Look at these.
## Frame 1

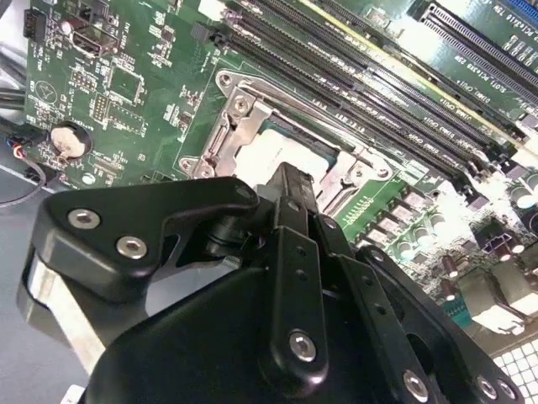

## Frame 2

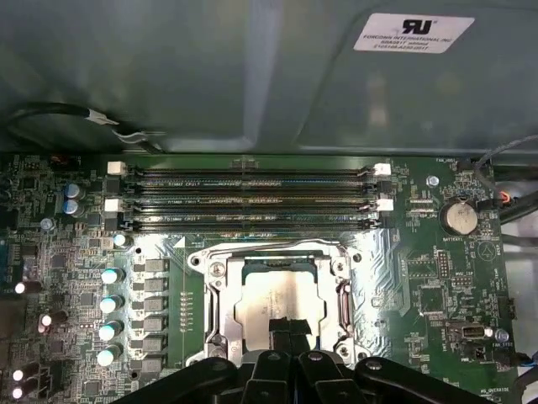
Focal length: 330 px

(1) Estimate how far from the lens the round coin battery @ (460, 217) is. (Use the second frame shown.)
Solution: About 20.3 cm
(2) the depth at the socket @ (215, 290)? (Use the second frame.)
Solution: About 18.5 cm
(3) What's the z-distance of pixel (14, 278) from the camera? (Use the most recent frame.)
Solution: About 18.0 cm
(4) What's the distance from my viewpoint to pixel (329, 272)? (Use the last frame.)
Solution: About 19.0 cm
